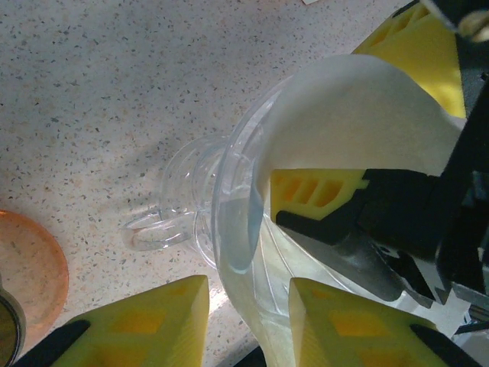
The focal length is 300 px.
**Question:** how far in front of the tool tip is the white paper coffee filter at (359, 115), along the approach
**Answer:** 46 millimeters

**Question:** which way in the cam pic up or down so the jaws face the white paper coffee filter at (359, 115)
**Answer:** up

**Question:** Does the white paper coffee filter at (359, 115) lie left or right of the jaws?
**Answer:** right

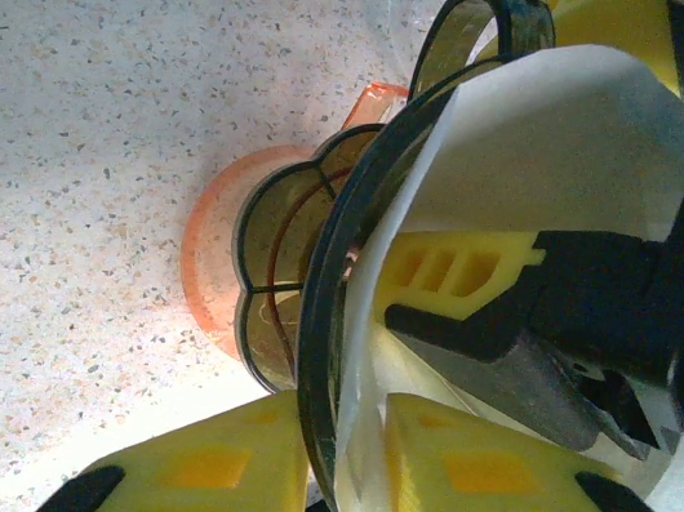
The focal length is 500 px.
**Question:** how far in front of the tool tip is the white coffee filter at (549, 145), along the approach
**Answer:** 33 millimeters

**Question:** which way in the cam pic up or down so the jaws face the white coffee filter at (549, 145)
**Answer:** up

**Question:** Does the white coffee filter at (549, 145) lie left or right of the jaws?
**Answer:** right

